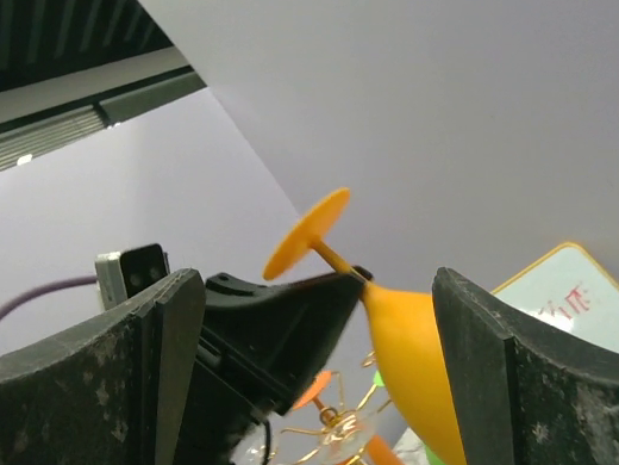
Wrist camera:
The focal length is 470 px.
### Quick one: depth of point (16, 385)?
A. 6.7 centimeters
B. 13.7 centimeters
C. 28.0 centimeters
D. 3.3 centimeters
A. 6.7 centimeters

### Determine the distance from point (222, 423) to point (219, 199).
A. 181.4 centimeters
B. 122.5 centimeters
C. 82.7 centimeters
C. 82.7 centimeters

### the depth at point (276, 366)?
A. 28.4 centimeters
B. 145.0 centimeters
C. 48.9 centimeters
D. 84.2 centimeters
A. 28.4 centimeters

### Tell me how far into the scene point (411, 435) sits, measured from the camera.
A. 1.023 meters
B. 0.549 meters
A. 1.023 meters

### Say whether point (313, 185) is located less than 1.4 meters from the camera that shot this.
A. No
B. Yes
B. Yes

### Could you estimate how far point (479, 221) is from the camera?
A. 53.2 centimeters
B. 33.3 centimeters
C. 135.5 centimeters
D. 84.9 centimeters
D. 84.9 centimeters

